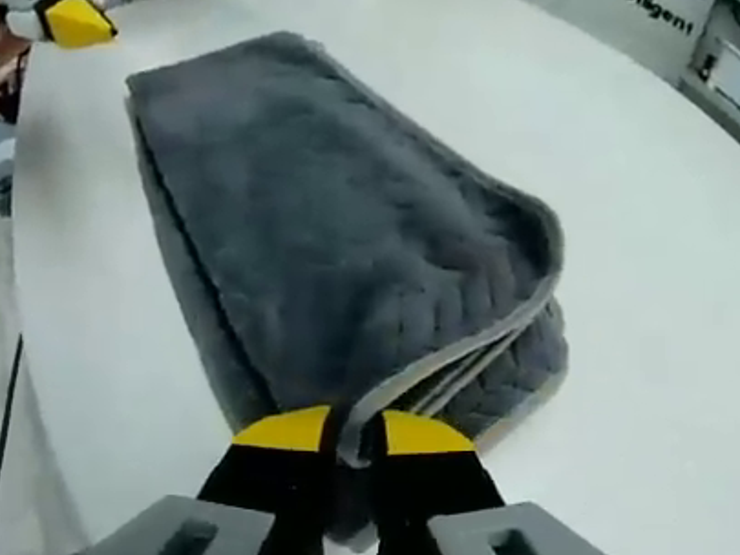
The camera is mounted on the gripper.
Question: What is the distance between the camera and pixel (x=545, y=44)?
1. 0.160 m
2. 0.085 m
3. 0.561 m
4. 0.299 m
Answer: 3

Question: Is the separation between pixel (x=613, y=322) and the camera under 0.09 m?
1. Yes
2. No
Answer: 2

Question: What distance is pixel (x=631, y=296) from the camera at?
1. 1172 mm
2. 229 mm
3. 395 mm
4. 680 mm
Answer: 2

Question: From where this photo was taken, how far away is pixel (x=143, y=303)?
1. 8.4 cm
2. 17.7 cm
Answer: 2

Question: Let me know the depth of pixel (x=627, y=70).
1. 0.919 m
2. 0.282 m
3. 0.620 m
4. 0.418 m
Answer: 3

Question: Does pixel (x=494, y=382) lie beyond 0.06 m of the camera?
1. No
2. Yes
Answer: 2

